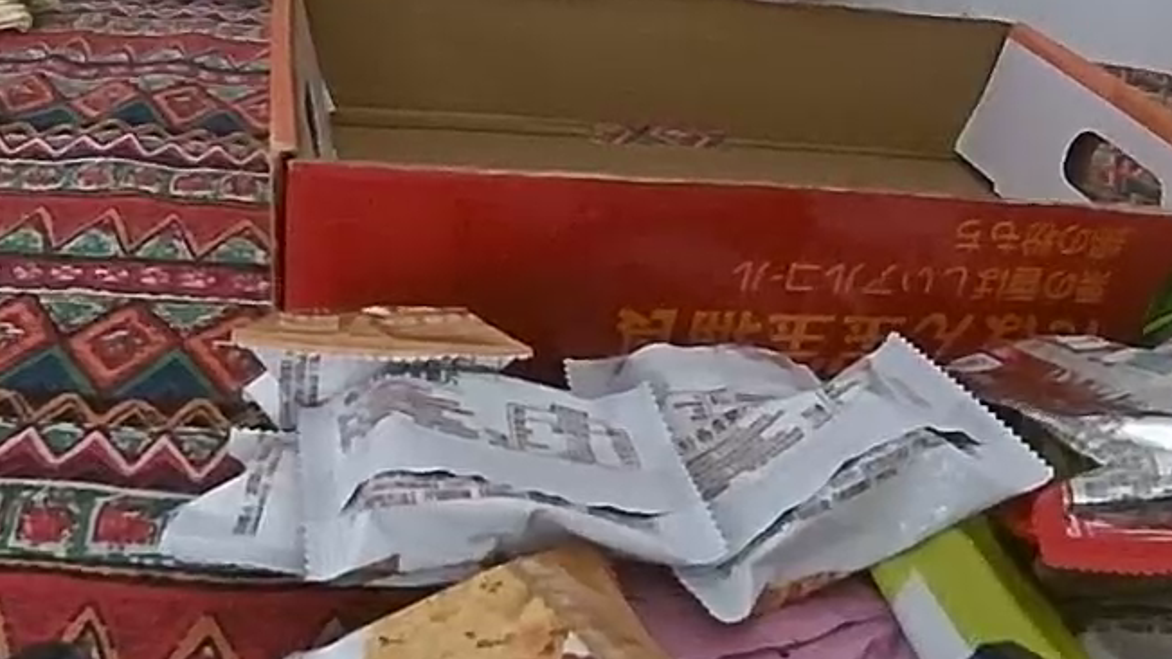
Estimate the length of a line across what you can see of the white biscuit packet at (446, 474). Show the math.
Real size ≈ 7.9 cm
Edges: (302, 481), (683, 463)
Apparent size = √((683 - 302)² + (481 - 463)²) = 381 px
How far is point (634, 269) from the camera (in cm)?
34.1
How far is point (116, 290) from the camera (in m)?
0.396
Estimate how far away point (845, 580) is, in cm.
26.9
